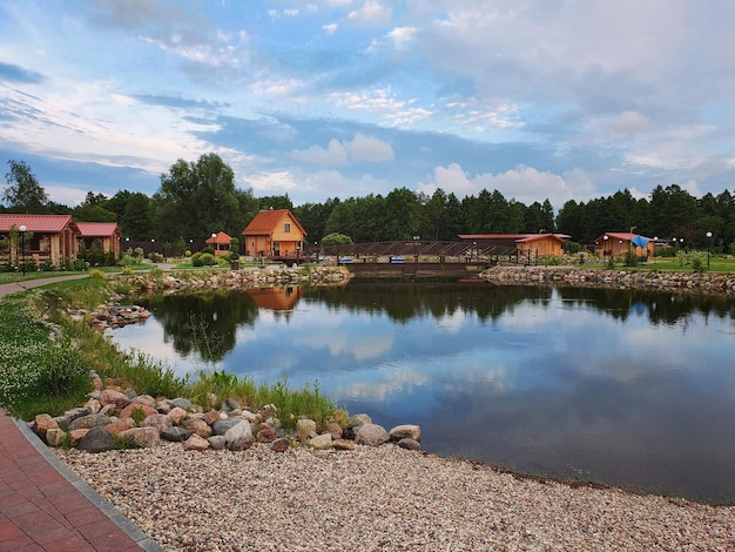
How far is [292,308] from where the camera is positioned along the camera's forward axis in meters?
22.4

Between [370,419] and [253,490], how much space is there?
143 inches

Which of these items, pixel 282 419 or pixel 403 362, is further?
pixel 403 362

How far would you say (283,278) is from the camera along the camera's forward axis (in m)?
35.3

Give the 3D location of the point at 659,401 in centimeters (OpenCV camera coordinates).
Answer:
(538, 230, 1001)

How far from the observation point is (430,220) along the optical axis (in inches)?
2808

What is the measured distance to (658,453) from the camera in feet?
24.6

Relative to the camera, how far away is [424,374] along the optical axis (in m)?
11.8

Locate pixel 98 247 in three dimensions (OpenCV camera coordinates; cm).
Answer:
(-1822, -195, 3672)

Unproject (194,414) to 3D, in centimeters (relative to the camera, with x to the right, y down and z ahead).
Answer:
(-225, 180, 707)

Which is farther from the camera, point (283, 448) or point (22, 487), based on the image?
point (283, 448)

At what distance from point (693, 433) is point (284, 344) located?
985cm

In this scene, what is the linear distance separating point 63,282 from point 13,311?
9.41m

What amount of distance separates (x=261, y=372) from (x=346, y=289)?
19.4 metres

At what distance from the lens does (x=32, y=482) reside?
4.26 metres

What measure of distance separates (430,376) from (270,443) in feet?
18.5

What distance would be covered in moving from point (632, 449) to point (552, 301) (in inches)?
742

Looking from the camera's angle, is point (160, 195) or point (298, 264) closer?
point (298, 264)

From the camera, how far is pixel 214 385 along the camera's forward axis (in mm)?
8859

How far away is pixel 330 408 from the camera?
8297mm

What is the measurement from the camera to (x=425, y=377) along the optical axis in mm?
11469

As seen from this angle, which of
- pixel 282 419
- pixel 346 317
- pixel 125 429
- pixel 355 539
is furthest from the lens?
pixel 346 317

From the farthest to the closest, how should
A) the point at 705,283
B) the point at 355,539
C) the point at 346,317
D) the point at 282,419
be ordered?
the point at 705,283 → the point at 346,317 → the point at 282,419 → the point at 355,539
